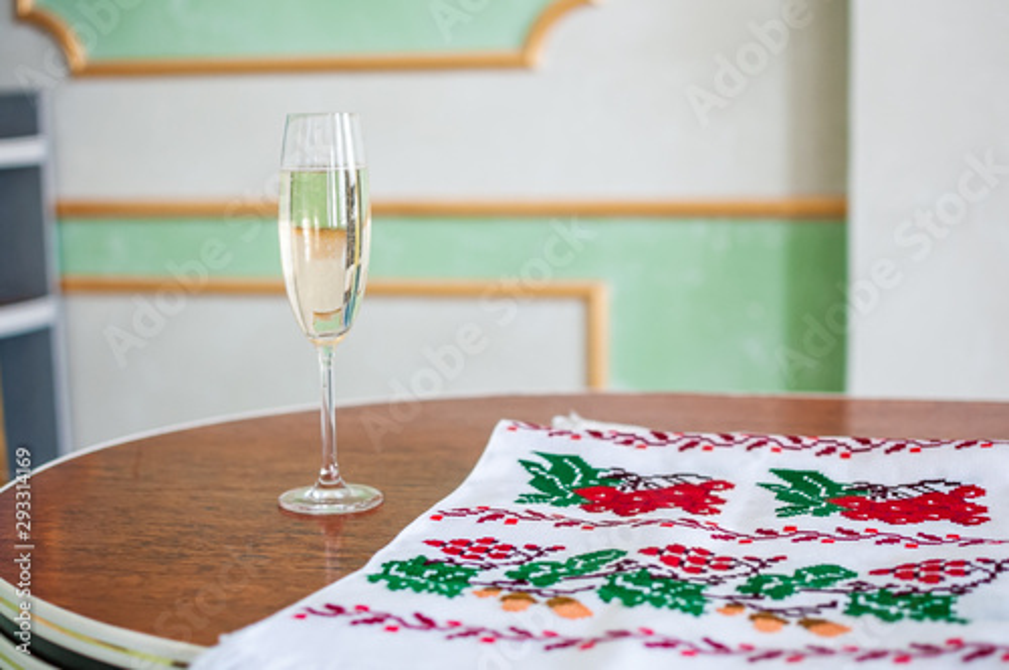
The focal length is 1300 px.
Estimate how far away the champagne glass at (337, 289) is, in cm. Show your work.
Endpoints: (329, 112), (326, 516)
True span ~ 25.8 cm
Apparent span = sqrt((329 - 326)**2 + (516 - 112)**2) = 404 px
Depth = focal length * true span / apparent span = 1300 * 25.8 / 404 = 83.0 cm
